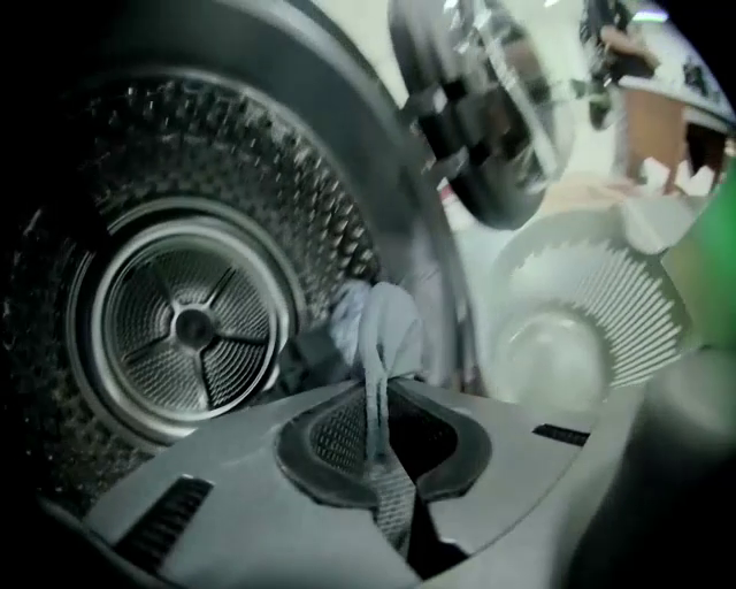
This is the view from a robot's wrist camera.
The spot at (513, 169) is how far from the camera in meters?

0.146

From this vantage point, how far off is the spot at (223, 360) in meters?

0.331

depth from camera for the spot at (309, 260)
Report lengths in meters.

0.410

Say whether the spot at (434, 212) sits closer to the lens than the spot at (254, 200) does.

yes

Please estimate how far the spot at (513, 169) lies from the spot at (434, 212). Report lengths in meters.

0.119

From the camera, how far is the spot at (353, 313) in meters?

0.260

How far does the camera sit from the spot at (470, 188) in meters?

0.167

Measure how far the spot at (353, 313) and the spot at (223, 360) are from each other. Report lengths in meters.

0.364

